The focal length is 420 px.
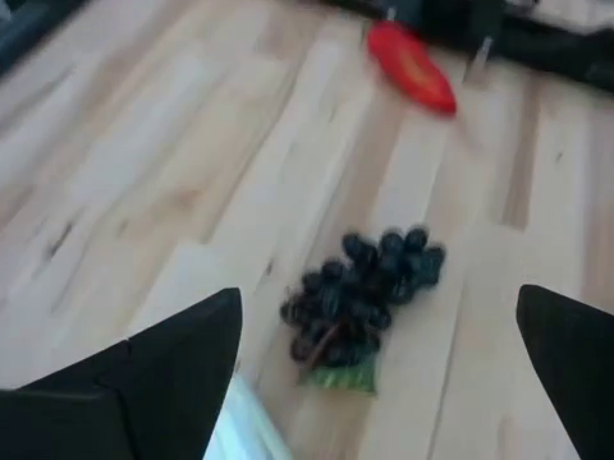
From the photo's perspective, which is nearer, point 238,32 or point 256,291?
point 256,291

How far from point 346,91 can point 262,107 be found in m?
0.085

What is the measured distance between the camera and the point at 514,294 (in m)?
0.315

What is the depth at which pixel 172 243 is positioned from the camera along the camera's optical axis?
12.94 inches

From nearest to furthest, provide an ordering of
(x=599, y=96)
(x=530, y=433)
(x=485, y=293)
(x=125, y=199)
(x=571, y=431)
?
(x=571, y=431) → (x=530, y=433) → (x=485, y=293) → (x=125, y=199) → (x=599, y=96)

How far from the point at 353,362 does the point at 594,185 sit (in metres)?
0.296

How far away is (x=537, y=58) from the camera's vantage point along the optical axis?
1.423ft

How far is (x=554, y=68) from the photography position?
43.5cm

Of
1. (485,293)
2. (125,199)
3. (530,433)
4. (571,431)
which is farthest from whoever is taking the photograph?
(125,199)

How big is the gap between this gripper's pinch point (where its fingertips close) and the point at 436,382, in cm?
20.7

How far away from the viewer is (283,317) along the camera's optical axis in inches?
10.84

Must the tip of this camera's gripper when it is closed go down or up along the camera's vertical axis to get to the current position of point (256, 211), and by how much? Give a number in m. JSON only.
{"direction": "up", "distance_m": 0.035}

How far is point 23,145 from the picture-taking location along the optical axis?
1.210ft

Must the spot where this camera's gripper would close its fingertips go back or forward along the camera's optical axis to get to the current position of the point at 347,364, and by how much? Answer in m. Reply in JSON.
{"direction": "forward", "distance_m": 0.145}

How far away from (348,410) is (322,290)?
0.269ft

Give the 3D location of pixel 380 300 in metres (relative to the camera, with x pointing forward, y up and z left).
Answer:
(0.273, -0.047, -0.049)

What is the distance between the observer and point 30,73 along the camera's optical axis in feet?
1.341

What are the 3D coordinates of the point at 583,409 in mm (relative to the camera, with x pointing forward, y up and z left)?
(77, -36, -55)

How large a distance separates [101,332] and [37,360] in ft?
0.133

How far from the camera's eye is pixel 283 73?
42.3 cm

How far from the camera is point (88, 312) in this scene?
0.988 ft

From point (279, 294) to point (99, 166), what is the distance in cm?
19.0

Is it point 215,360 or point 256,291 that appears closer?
point 215,360

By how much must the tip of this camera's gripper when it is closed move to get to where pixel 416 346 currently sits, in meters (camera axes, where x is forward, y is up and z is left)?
(0.185, -0.065, -0.060)

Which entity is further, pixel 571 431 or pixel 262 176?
pixel 262 176

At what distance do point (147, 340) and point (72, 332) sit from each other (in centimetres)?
25.9

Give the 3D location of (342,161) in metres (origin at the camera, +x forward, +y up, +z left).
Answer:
(0.372, 0.061, -0.032)
